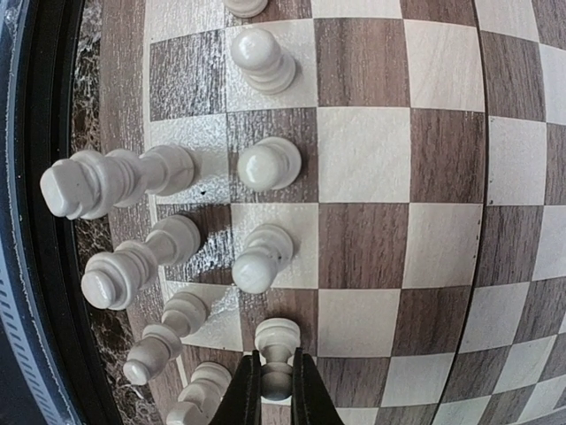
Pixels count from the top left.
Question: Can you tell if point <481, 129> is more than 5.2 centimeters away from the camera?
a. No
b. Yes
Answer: b

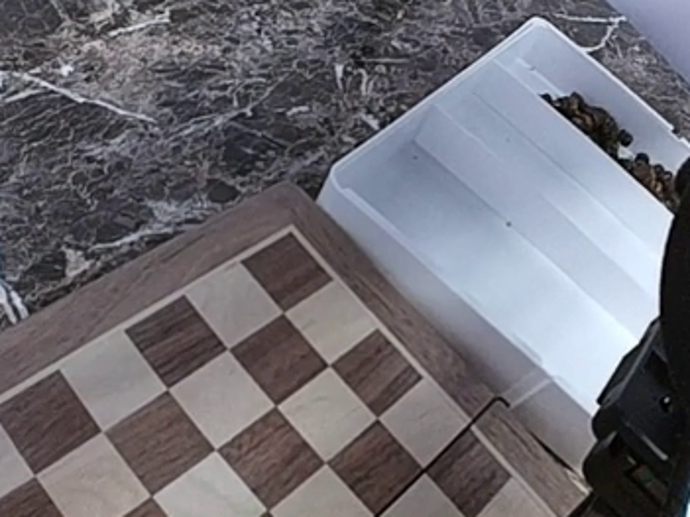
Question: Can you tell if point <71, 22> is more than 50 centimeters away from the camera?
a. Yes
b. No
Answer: b

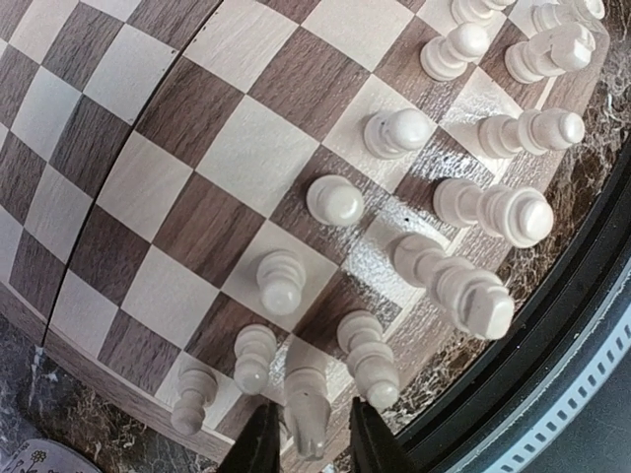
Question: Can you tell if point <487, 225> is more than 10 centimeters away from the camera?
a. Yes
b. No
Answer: b

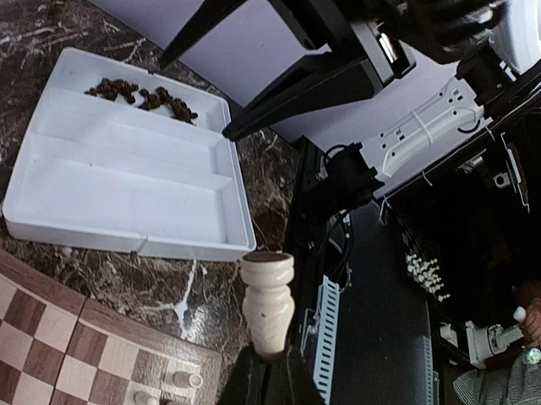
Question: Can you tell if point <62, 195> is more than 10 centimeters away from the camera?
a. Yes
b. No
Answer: a

